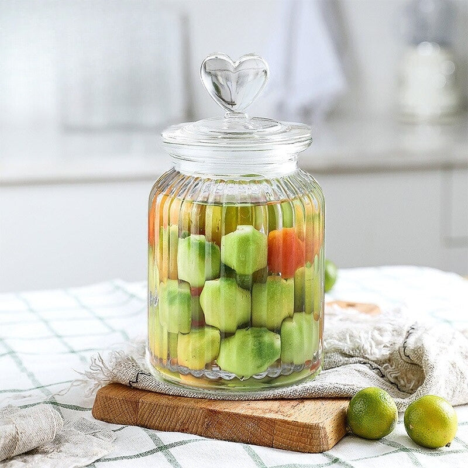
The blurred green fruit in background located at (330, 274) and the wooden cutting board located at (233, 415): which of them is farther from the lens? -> the blurred green fruit in background
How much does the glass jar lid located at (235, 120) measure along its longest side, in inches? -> 3.9 in
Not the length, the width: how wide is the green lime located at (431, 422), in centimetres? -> 3.6 cm
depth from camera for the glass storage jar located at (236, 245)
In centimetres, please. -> 79.5 cm
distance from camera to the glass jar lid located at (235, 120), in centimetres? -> 83.3 cm
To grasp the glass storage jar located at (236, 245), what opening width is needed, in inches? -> 4.7 in
